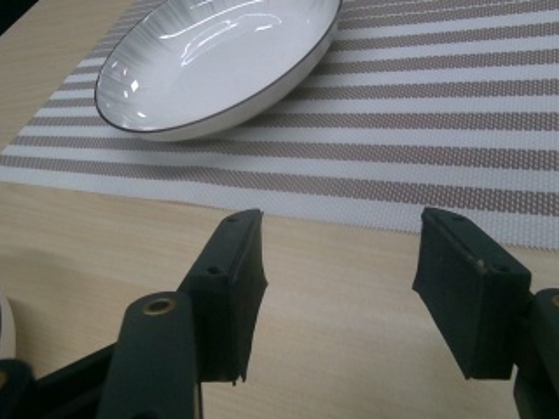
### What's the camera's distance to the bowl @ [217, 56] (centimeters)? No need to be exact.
31 cm

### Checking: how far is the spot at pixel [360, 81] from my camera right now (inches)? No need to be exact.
9 in

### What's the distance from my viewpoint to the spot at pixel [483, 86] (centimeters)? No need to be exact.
19 cm

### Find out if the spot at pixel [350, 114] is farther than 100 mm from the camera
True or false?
true

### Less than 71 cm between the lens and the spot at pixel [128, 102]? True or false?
true

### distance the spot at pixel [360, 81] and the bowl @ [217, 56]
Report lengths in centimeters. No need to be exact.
13 cm

